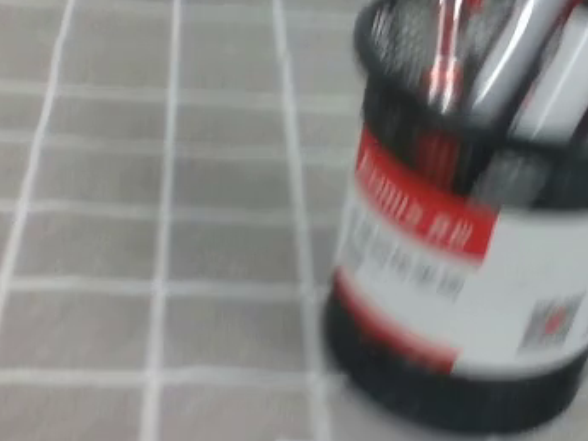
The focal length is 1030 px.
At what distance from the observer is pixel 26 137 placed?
15.49 inches

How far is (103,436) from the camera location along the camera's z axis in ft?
0.936

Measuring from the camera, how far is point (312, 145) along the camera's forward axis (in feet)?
1.339

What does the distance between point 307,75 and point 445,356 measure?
0.660 ft

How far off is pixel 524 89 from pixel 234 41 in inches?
8.34

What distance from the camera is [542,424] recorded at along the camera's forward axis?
0.990 ft

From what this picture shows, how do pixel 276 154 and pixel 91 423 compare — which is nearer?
pixel 91 423

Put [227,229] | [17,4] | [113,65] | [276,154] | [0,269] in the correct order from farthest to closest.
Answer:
[17,4] > [113,65] > [276,154] > [227,229] > [0,269]

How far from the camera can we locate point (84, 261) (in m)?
0.342

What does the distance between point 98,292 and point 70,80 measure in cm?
13.0

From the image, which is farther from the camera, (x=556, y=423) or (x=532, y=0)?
(x=556, y=423)

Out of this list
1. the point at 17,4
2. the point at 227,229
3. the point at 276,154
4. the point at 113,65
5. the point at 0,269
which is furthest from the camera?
the point at 17,4

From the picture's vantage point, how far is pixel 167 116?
41.5cm

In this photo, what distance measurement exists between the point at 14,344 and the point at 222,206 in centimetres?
9.4

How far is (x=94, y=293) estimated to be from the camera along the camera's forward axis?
0.330m

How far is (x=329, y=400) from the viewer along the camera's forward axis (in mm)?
303

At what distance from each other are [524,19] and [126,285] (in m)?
0.149

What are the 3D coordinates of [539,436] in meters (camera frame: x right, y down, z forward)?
(0.071, 0.063, 0.301)

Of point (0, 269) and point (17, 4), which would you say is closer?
point (0, 269)

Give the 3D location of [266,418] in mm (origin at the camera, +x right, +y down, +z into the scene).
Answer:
(-8, 57, 296)

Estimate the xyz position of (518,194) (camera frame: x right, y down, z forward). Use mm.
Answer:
(54, -6, 246)

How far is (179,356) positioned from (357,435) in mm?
59

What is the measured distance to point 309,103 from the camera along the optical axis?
433mm
